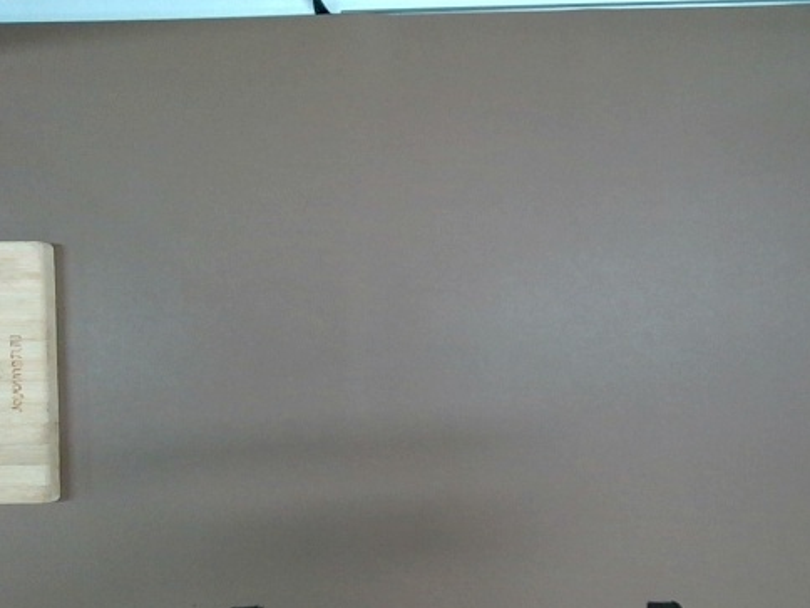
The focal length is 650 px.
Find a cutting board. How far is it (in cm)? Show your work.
Position in the image: (10, 429)
Endpoints: (10, 242), (10, 503)
Size in the image = 503 - 242 = 261 px
Actual size ≈ 23.7 cm
Depth = focal length × actual size / size in the image = 650 × 23.7 / 261 = 59.0 cm
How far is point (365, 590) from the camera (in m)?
0.60
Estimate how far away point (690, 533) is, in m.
0.60
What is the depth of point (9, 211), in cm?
59.4
